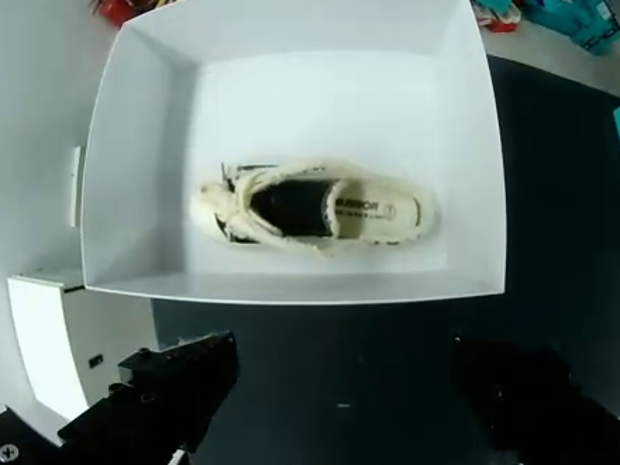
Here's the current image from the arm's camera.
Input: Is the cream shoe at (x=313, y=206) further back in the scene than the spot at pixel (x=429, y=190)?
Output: No
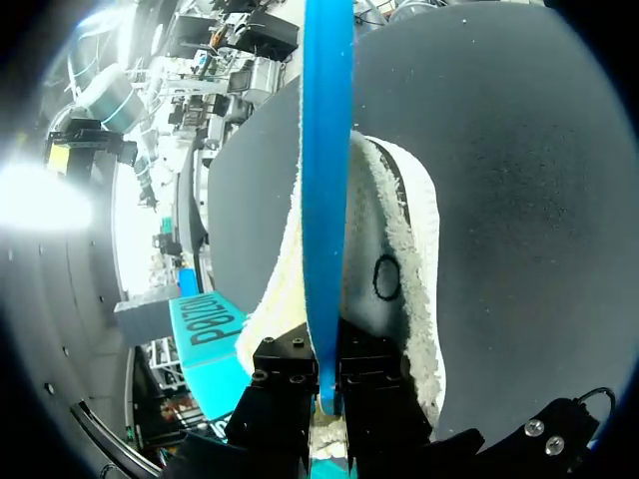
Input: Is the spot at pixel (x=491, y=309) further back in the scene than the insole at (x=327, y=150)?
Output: Yes
